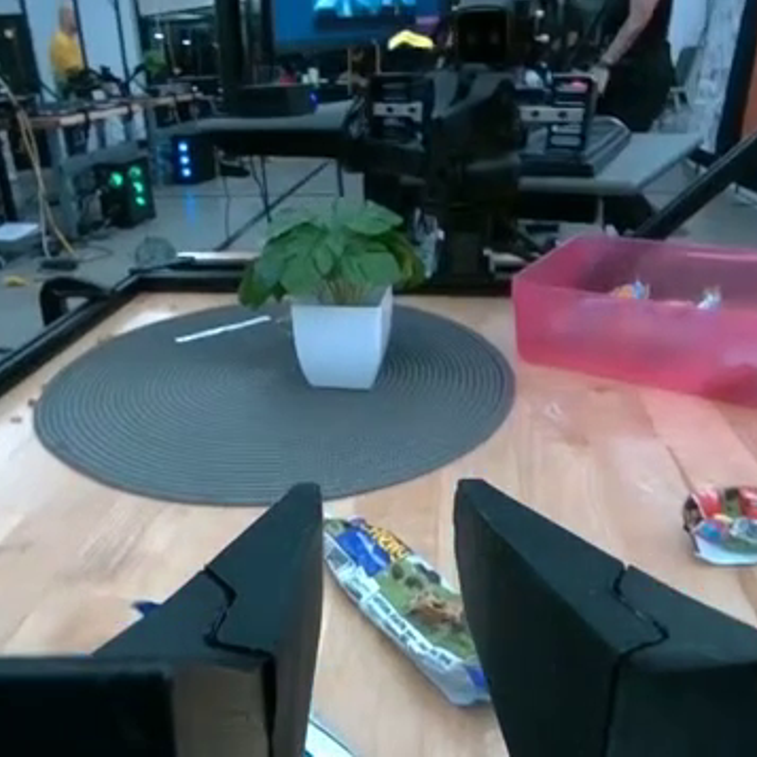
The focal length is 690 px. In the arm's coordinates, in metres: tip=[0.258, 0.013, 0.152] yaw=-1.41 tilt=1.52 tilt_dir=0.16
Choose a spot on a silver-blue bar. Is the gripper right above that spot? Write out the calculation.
Silver-blue bar: pixel (399, 605)
Where the gripper would land: below the picture
Gap right in the picture ≈ 0.020 m
Gap up in the picture ≈ 0.151 m
Picture right, in the arm's axes = (cos(yaw), sin(yaw)) = (cos(-1.41), sin(-1.41)) = (0.160, -0.987)
Picture up, in the arm's axes = (-sin(yaw), cos(yaw)) = (0.987, 0.160)
Move = gap right * picture right + gap up * picture up = 0.020 * (0.160, -0.987) + 0.151 * (0.987, 0.160) = (0.152, 0.004) m
New position = tip + move = (0.258, 0.013) + (0.152, 0.004) = (0.410, 0.017) m
Distance to move = sqrt(0.152^2 + 0.004^2) = 0.152 m
Lined up (within 0.02 m)? 0.152 >= 0.02, so no
